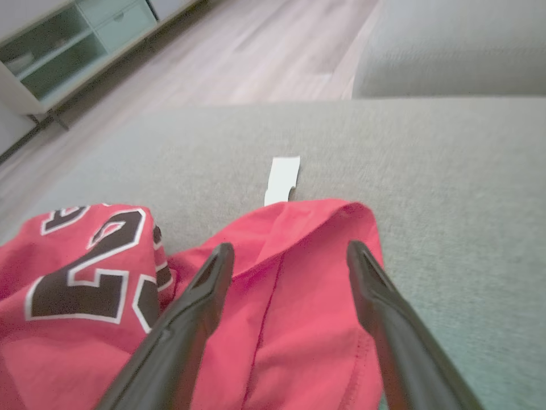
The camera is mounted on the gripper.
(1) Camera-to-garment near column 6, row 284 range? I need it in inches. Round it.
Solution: 6
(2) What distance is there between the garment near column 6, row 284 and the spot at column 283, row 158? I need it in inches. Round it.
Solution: 8
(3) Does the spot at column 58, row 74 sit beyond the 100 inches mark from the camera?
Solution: No.
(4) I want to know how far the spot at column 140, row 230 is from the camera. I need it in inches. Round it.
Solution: 6
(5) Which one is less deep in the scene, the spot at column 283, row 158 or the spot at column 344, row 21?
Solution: spot at column 283, row 158
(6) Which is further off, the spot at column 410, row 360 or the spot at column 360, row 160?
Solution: spot at column 360, row 160
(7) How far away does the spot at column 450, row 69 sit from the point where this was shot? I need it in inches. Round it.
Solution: 16
